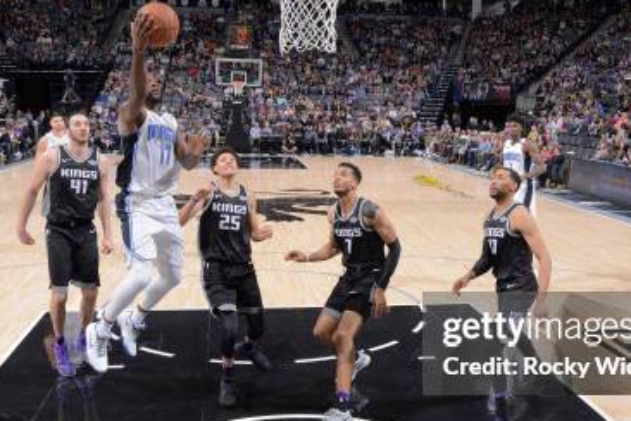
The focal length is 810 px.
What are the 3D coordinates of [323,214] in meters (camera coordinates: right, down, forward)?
(0.15, 0.08, 14.99)

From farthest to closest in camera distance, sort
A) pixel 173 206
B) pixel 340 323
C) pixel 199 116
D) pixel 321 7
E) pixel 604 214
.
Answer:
pixel 199 116, pixel 604 214, pixel 321 7, pixel 173 206, pixel 340 323

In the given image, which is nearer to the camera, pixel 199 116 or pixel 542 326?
pixel 542 326

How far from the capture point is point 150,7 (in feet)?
16.4

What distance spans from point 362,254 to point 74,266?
2.25 meters

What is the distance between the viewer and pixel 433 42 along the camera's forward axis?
39646mm

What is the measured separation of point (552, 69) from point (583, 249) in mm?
25905

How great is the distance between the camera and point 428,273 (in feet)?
32.9

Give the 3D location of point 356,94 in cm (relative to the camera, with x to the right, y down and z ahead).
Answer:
(172, -492, 3436)

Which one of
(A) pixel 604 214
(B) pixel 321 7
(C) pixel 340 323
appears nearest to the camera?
(C) pixel 340 323

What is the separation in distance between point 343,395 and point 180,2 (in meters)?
37.0

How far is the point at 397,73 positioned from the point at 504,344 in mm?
32660

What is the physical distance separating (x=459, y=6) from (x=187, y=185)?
2786 centimetres

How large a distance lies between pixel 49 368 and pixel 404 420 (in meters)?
2.84

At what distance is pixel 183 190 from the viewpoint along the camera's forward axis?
17979mm

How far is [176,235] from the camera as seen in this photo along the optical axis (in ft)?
19.5

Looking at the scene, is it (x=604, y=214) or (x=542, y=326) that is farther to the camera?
(x=604, y=214)

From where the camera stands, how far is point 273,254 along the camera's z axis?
37.0ft

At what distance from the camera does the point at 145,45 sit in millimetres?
4789

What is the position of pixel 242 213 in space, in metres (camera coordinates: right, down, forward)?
(-0.53, 0.02, 5.84)

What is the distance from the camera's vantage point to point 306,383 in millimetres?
6009

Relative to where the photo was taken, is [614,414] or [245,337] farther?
[245,337]

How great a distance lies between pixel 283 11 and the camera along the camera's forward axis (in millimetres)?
13317
